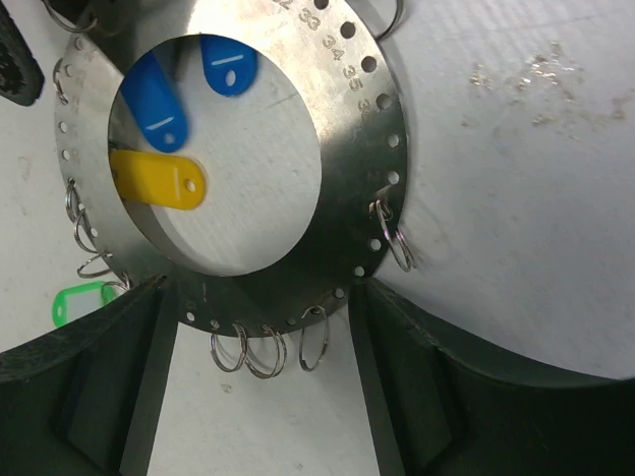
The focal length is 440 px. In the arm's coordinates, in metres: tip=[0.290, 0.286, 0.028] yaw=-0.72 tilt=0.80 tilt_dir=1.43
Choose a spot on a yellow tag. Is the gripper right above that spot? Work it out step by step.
Yellow tag: pixel (162, 182)
Going straight down, the gripper lands at: (281, 274)
Gap right in the picture ~ -0.054 m
Gap up in the picture ~ 0.031 m
Picture right, in the arm's axes = (cos(yaw), sin(yaw)) = (cos(-0.72), sin(-0.72)) = (0.752, -0.659)
Picture up, in the arm's axes = (-sin(yaw), cos(yaw)) = (0.659, 0.752)
Move = gap right * picture right + gap up * picture up = -0.054 * (0.752, -0.659) + 0.031 * (0.659, 0.752) = (-0.020, 0.059) m
New position = tip + move = (0.290, 0.286) + (-0.020, 0.059) = (0.270, 0.345) m
Length of the move = sqrt((-0.020)**2 + 0.059**2) = 0.062 m
Lined up (within 0.02 m)? 0.062 >= 0.02, so no
